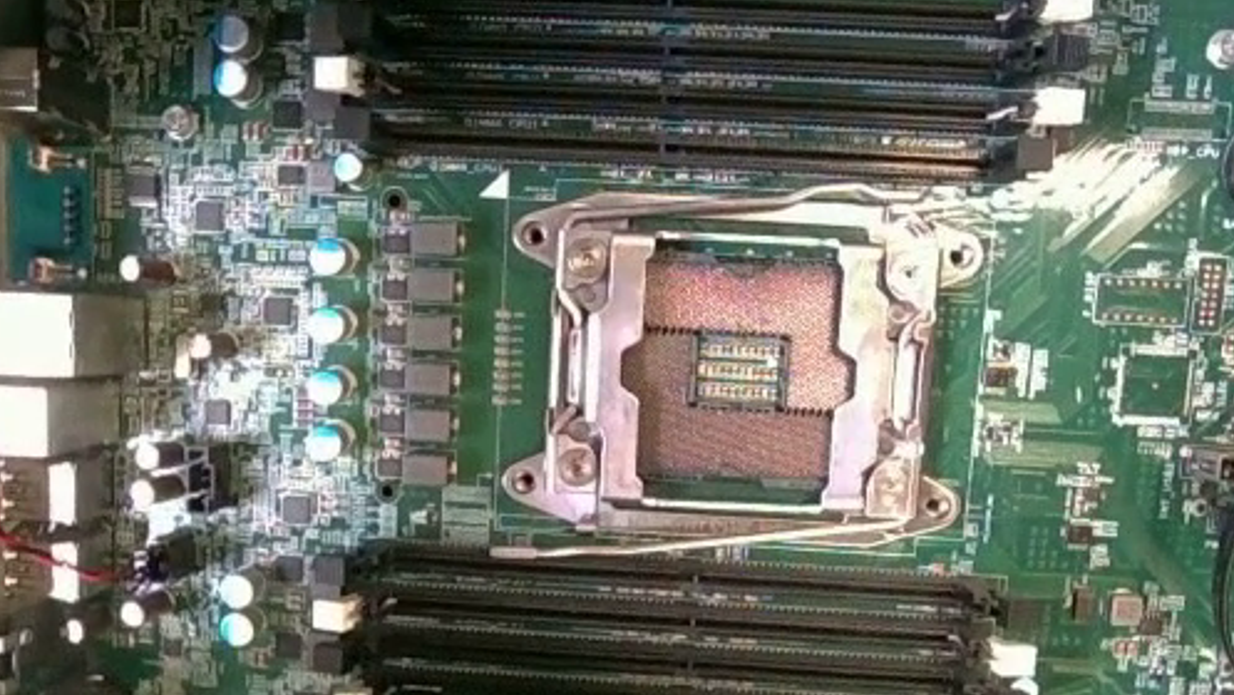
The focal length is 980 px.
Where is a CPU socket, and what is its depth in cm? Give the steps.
Location: (746, 338)
Endpoints: (549, 354), (929, 369)
Size in the image = √((929 - 549)² + (369 - 354)²) = 380 px
Real size ≈ 8.3 cm
Depth = focal length · real size / size in the image = 980 · 8.3 / 380 = 21.4 cm
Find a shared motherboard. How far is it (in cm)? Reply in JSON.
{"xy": [584, 331], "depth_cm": 21.4}
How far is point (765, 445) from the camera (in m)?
0.218
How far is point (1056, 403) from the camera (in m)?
0.215
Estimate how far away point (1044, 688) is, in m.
0.224
